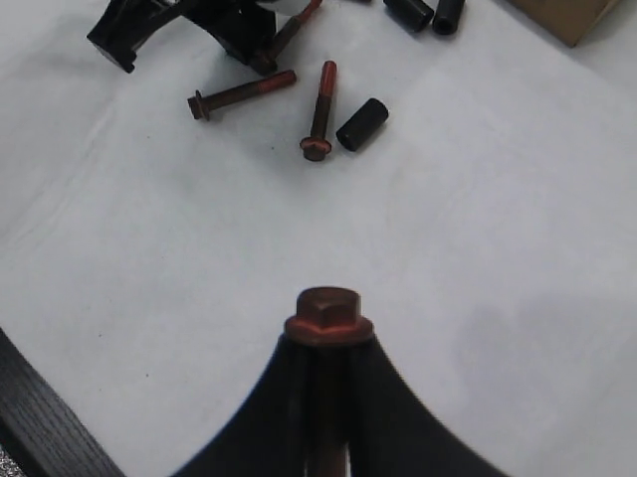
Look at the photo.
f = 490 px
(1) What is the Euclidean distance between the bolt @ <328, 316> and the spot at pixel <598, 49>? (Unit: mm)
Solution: about 277 millimeters
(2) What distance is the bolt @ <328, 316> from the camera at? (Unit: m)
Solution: about 0.098 meters
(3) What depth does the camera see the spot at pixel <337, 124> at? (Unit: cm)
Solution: about 28.3 centimeters
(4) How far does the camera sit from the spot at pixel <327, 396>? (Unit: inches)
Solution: about 3.8 inches
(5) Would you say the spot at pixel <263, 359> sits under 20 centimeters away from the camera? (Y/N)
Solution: N
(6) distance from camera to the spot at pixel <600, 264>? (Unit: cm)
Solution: about 26.8 centimeters
